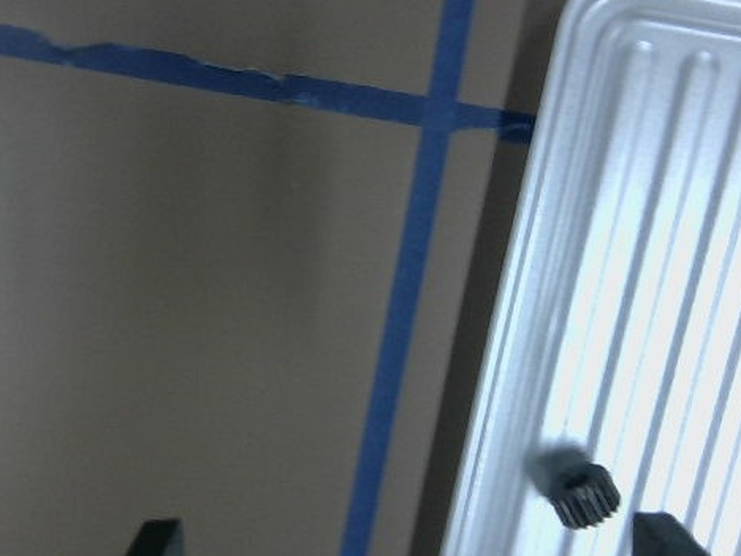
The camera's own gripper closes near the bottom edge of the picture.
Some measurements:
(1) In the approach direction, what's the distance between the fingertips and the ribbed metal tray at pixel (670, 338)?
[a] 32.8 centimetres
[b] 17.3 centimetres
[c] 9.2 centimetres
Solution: [c] 9.2 centimetres
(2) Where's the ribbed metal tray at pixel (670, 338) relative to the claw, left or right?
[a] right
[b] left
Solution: [a] right
